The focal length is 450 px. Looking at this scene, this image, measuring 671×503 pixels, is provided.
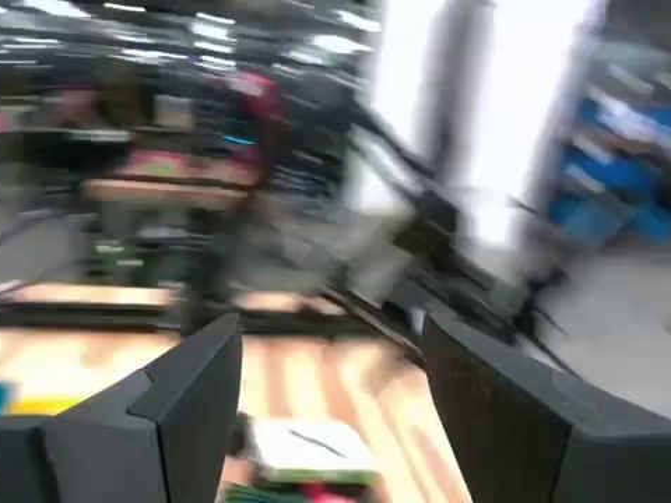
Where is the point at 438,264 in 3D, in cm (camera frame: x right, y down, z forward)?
(13.2, 1.7, 60.3)

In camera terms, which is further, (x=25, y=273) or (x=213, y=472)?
(x=25, y=273)

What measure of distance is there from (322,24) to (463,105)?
122.1 centimetres

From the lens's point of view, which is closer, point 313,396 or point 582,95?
point 313,396

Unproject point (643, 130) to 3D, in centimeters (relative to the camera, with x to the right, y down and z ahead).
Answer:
(259.7, -102.3, 405.4)

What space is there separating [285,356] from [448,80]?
299.9 cm

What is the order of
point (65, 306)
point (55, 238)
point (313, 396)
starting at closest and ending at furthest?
point (313, 396) → point (65, 306) → point (55, 238)

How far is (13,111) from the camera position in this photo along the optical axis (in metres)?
3.755

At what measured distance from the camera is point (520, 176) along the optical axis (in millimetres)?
3445

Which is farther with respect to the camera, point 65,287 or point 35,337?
point 65,287

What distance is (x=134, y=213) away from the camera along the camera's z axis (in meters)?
2.195

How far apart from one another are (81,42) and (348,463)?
169.97 inches

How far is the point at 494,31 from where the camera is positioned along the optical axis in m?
3.145

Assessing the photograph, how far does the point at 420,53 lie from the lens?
3222 mm

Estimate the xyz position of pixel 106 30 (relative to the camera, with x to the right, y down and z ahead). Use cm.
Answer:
(-190.9, -185.3, 361.8)

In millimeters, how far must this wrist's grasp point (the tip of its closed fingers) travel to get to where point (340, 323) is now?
756

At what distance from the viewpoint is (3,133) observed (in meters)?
3.798

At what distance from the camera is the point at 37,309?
0.741m

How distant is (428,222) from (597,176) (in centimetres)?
418.5

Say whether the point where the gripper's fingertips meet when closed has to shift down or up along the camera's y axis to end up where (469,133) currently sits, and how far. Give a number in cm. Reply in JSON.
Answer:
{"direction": "up", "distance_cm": 87.0}

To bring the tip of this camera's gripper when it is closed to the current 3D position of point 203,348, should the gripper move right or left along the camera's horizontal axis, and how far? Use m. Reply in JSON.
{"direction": "left", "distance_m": 0.025}

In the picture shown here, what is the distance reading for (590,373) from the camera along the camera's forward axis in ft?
8.899

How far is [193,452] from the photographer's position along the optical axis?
0.230 feet

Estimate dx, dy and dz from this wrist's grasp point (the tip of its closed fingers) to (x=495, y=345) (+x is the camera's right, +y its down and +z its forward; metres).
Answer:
(0.030, -0.002, -0.021)

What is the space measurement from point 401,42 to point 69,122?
2.892 meters

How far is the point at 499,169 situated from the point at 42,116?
3.842 m

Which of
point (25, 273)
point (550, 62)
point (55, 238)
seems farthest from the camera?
point (55, 238)
